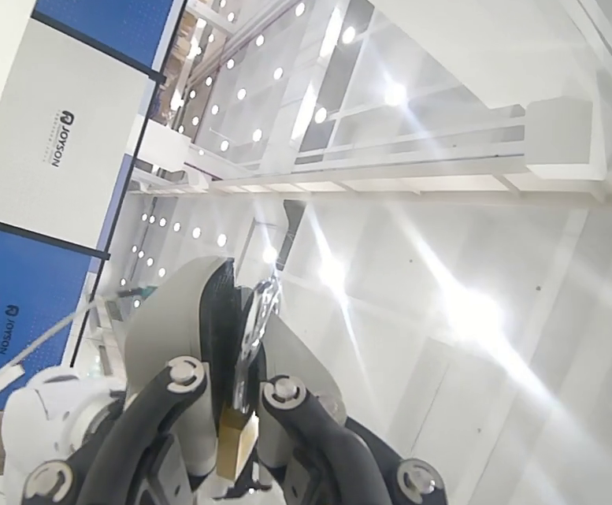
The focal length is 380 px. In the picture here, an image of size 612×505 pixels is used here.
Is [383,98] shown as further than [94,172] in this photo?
Yes

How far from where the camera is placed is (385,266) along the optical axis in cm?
684.4

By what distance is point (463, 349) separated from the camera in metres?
5.501

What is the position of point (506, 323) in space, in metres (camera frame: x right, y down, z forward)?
(2.582, 0.925, 5.179)

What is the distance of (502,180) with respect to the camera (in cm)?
518.8

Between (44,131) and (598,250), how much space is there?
5.629 m

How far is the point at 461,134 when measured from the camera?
576.4 centimetres

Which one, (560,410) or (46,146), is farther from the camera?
(560,410)

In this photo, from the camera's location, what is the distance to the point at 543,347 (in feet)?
15.603

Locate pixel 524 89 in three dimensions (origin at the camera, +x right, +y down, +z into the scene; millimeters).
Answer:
(2102, -1571, 4100)

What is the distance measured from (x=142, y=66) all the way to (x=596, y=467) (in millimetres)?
5713

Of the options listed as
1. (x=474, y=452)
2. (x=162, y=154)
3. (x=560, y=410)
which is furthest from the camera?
(x=162, y=154)

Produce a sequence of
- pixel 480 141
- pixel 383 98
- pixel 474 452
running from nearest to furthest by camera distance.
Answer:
1. pixel 474 452
2. pixel 480 141
3. pixel 383 98

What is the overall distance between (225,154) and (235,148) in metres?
0.323

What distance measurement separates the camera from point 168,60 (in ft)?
9.408

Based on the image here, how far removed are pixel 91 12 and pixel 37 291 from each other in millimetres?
2066

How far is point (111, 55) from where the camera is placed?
2649mm

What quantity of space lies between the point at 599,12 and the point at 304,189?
5.670 m

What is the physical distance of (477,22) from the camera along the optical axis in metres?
3.501

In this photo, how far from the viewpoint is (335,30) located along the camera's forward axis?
775.7 centimetres

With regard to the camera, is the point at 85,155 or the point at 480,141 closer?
the point at 85,155

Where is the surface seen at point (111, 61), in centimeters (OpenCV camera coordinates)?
(-139.6, -139.0, 265.4)

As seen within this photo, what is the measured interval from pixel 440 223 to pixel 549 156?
2268 mm
